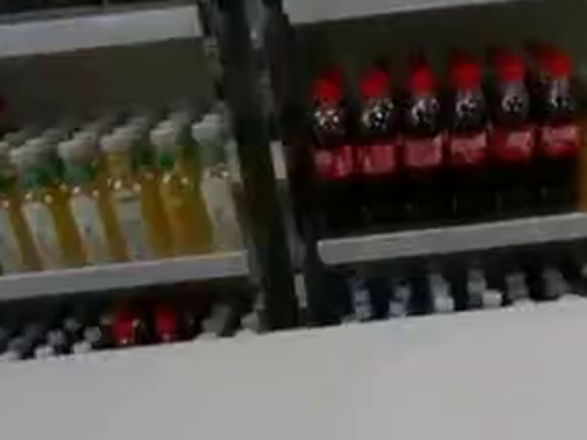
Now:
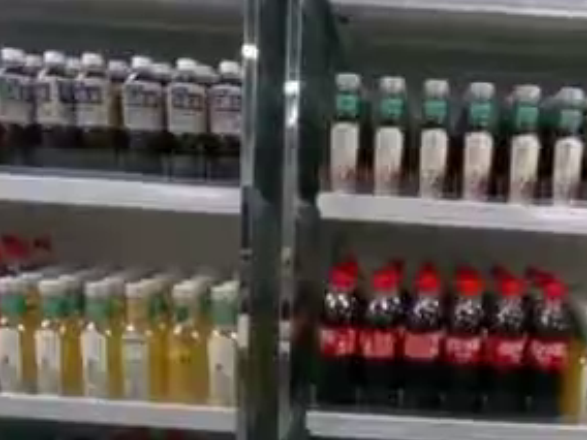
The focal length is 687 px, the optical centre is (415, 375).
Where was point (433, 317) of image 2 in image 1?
[431, 117]
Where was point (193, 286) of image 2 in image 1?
[171, 127]
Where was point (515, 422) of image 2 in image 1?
[532, 218]
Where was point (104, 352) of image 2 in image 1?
[97, 215]
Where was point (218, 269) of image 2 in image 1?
[192, 102]
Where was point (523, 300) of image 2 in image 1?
[527, 82]
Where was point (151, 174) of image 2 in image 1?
[93, 4]
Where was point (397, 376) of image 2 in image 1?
[404, 189]
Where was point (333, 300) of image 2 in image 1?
[322, 117]
